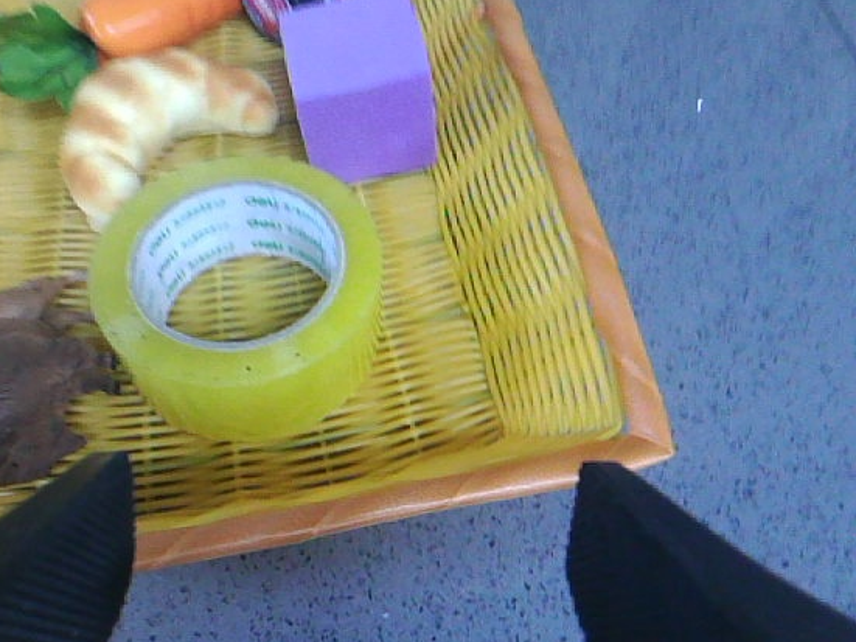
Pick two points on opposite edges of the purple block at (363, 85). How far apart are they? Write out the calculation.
Actual span: about 5.8 cm
Edge pixels: (293, 100), (430, 72)
Span in the image = sqrt((430 - 293)^2 + (100 - 72)^2) = 140 px
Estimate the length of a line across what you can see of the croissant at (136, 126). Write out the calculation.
Actual span: about 9.9 cm
Edge pixels: (62, 168), (241, 68)
Span in the image = sqrt((241 - 62)^2 + (168 - 68)^2) = 205 px
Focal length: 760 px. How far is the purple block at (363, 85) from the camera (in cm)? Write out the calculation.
Depth = focal length * actual span / span in the image = 760 * 5.8 / 140 = 31.5 cm
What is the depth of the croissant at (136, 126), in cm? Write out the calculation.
Depth = focal length * actual span / span in the image = 760 * 9.9 / 205 = 36.7 cm
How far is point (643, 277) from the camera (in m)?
0.35
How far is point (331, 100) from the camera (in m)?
0.32
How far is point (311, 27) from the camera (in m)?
0.34
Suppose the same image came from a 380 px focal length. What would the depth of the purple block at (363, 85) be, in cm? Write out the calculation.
Depth = focal length * actual span / span in the image = 380 * 5.8 / 140 = 15.7 cm
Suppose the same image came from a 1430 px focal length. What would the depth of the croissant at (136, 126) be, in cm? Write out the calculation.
Depth = focal length * actual span / span in the image = 1430 * 9.9 / 205 = 69.1 cm
